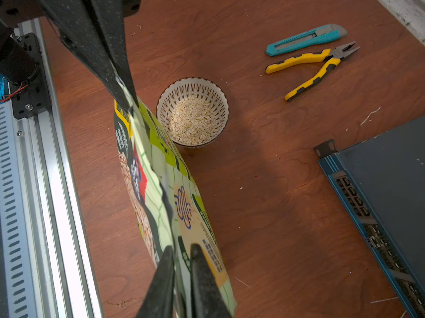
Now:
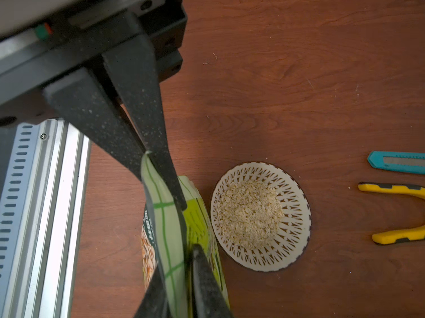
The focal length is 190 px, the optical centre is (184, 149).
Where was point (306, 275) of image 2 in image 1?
[251, 141]
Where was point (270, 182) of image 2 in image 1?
[203, 88]
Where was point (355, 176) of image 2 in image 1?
[262, 67]
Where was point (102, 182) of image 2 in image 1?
[81, 146]
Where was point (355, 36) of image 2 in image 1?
out of view
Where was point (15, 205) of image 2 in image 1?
[13, 193]
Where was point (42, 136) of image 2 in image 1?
[18, 133]
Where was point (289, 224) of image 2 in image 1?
[223, 107]
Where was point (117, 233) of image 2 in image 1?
[106, 175]
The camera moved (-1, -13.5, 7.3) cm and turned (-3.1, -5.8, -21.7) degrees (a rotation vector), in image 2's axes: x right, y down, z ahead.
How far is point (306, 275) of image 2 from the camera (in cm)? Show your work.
Match in image 1: (251, 141)
Lens distortion: small, but non-square pixels can throw off triangulation
Depth by eye: about 25.0 cm
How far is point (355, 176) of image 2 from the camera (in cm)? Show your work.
Match in image 1: (262, 67)
Lens distortion: small, but non-square pixels can throw off triangulation
Depth by eye: about 28.1 cm
